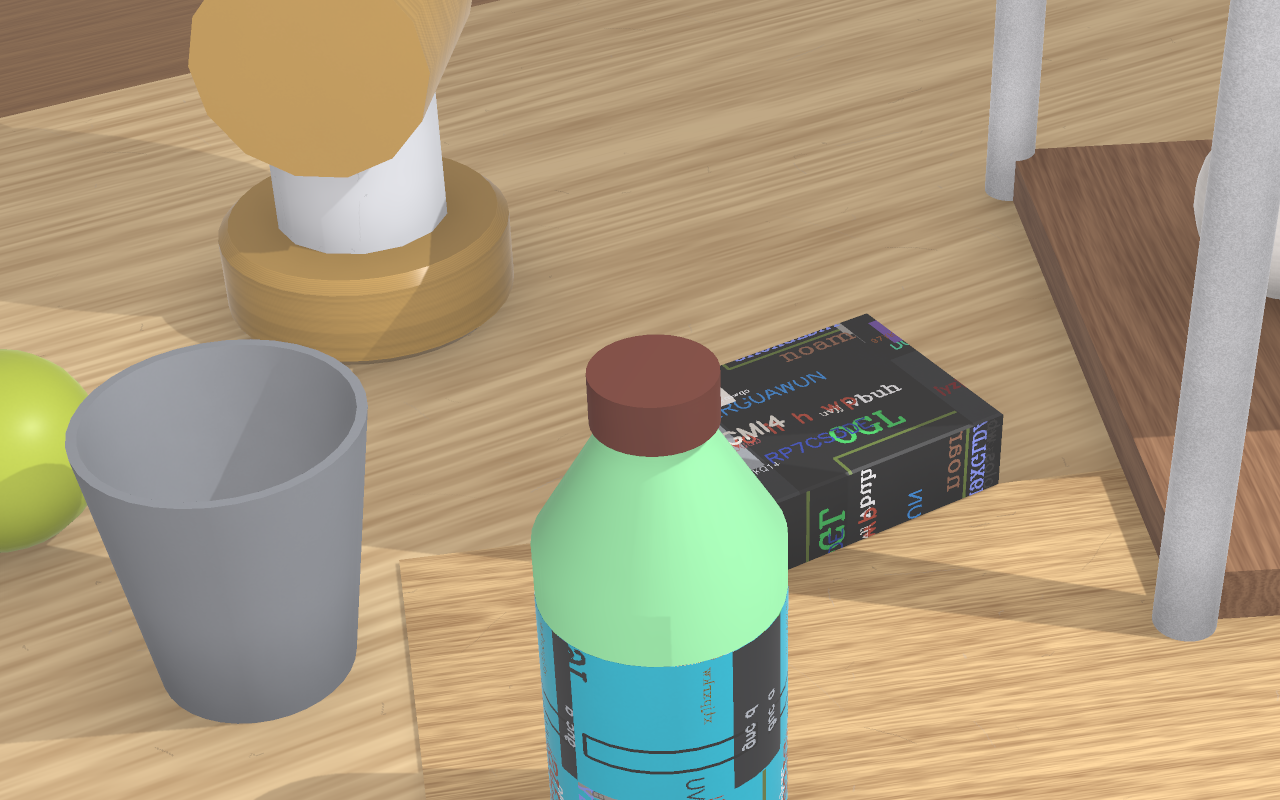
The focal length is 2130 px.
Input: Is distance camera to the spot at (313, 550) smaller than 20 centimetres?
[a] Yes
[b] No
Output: b
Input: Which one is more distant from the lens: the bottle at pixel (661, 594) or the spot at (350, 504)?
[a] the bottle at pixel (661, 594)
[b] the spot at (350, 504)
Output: b
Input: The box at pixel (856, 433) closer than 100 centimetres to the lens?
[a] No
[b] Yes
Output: b
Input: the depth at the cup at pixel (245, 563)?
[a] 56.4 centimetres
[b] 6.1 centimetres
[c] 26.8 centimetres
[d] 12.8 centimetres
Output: a
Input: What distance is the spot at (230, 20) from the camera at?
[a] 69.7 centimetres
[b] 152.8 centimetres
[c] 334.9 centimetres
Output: a
